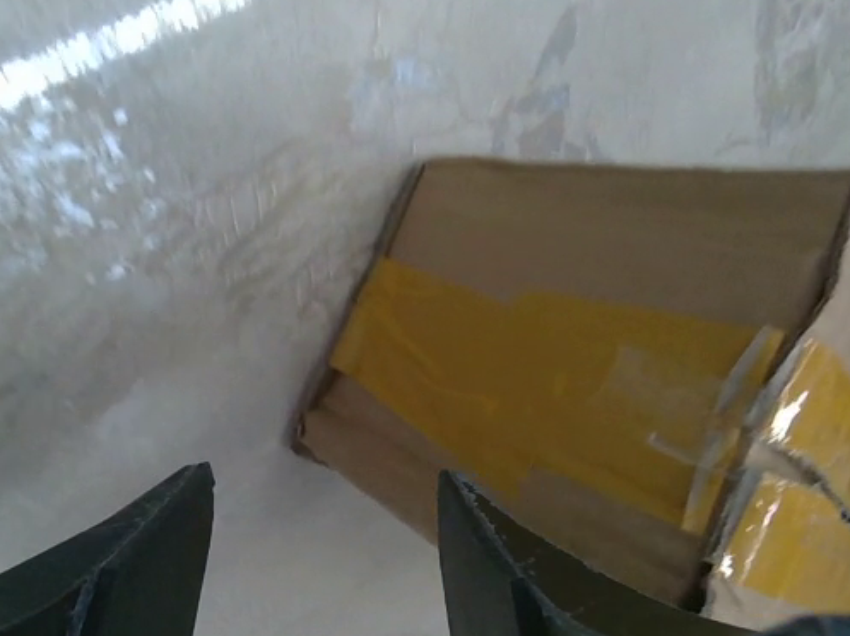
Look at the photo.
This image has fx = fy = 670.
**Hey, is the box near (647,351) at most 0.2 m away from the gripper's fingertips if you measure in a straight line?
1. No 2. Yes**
2

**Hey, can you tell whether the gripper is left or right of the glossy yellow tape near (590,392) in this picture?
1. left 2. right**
1

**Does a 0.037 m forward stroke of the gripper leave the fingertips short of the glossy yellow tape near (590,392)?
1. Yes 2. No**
2

